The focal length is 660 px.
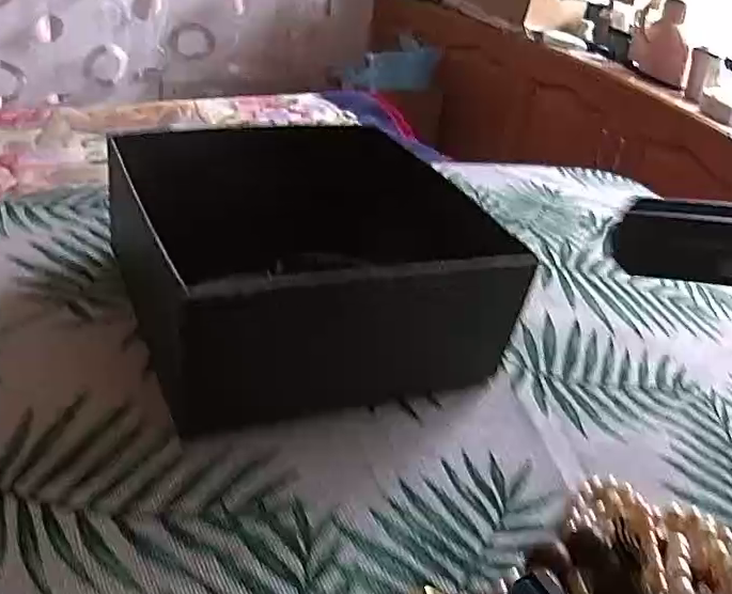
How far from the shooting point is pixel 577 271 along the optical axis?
357 mm

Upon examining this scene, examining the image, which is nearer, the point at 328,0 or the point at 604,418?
the point at 604,418

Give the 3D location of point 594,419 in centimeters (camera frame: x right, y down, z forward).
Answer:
(9.3, 4.5, 25.0)

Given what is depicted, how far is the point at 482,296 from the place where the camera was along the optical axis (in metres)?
0.221

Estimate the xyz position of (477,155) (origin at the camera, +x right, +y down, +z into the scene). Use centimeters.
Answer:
(33.9, -42.5, 192.6)

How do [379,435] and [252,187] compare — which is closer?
[379,435]

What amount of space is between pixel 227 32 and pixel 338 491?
2080mm

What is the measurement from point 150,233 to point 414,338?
0.091 meters

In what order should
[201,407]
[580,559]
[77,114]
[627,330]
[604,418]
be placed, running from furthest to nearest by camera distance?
1. [77,114]
2. [627,330]
3. [604,418]
4. [201,407]
5. [580,559]

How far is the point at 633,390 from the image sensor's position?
27.3 cm

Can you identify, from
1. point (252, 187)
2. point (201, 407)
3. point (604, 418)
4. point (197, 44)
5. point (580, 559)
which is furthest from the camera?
point (197, 44)

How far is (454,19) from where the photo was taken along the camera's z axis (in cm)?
189.6

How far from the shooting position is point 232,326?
0.179 m

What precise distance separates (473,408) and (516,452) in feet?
0.080

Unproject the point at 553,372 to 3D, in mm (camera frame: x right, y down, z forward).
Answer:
(80, 30, 271)

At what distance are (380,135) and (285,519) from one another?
190 millimetres

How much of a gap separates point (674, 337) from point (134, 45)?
1.980 meters

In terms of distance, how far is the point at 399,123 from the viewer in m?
1.504

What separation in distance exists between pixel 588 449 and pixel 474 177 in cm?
25.0

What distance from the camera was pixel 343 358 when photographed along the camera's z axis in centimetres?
20.7

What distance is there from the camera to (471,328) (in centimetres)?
22.8

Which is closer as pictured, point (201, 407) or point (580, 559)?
point (580, 559)

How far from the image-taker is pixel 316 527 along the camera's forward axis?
18.1 cm
